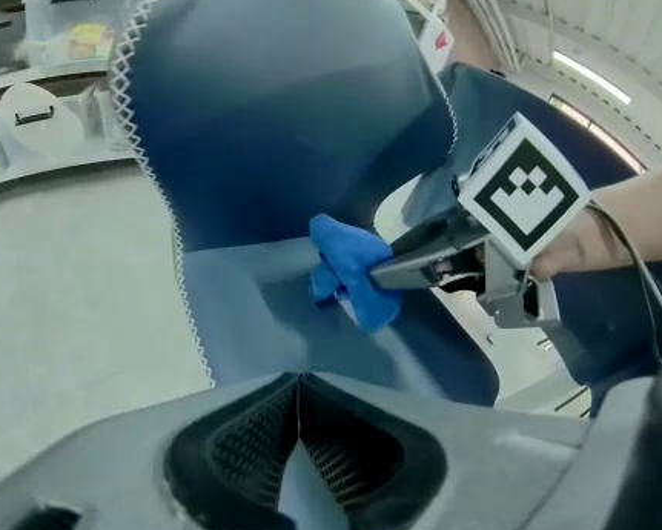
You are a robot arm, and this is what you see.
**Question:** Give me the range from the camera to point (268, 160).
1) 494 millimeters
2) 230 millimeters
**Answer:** 2

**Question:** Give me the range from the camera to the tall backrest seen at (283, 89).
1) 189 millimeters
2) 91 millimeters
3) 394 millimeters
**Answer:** 1

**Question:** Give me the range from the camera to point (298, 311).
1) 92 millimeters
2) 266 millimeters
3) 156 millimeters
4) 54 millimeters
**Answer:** 2

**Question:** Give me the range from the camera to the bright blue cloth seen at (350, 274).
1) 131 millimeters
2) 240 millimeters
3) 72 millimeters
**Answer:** 2

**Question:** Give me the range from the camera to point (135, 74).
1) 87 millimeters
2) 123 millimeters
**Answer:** 1

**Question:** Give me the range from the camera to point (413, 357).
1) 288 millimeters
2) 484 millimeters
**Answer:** 1

